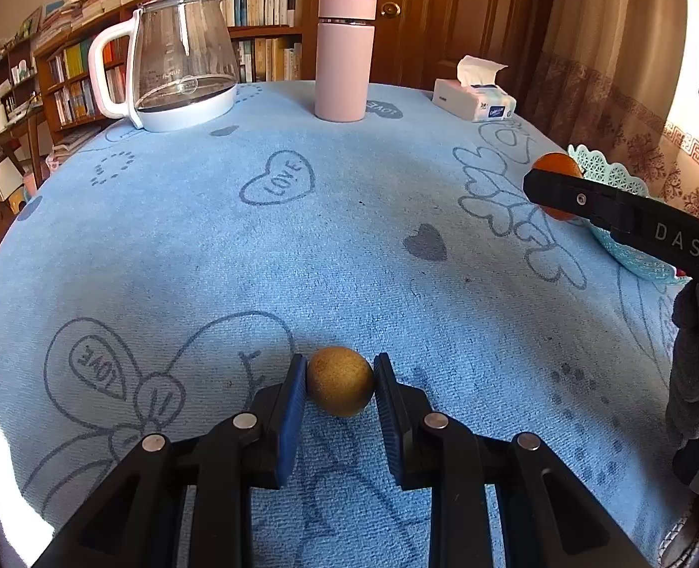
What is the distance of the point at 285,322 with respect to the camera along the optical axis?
15.2cm

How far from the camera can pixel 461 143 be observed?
1.063 feet

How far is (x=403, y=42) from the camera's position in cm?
91.9

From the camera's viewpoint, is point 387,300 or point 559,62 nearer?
point 387,300

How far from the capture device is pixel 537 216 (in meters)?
0.245

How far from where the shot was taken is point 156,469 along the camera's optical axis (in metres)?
0.053

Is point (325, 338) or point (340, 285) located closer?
point (325, 338)

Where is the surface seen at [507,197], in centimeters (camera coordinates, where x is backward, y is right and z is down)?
(-25.8, 15.0, -8.1)

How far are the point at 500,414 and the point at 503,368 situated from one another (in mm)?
27

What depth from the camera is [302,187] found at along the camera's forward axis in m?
0.229

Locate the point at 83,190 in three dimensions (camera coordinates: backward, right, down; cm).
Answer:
(-20.0, -25.2, -8.9)

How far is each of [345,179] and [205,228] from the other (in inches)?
4.64

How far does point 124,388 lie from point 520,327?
0.217m

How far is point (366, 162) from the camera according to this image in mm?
264

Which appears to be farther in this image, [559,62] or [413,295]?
[559,62]

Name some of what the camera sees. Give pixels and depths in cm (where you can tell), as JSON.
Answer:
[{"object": "basket", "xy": [609, 174]}, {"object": "small brown-yellow round fruit", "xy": [339, 380], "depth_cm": 11.0}, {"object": "orange", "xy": [557, 161], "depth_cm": 13.1}, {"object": "blue tablecloth", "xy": [293, 234], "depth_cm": 19.4}]

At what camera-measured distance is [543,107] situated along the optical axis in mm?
772

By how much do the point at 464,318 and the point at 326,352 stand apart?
86 mm
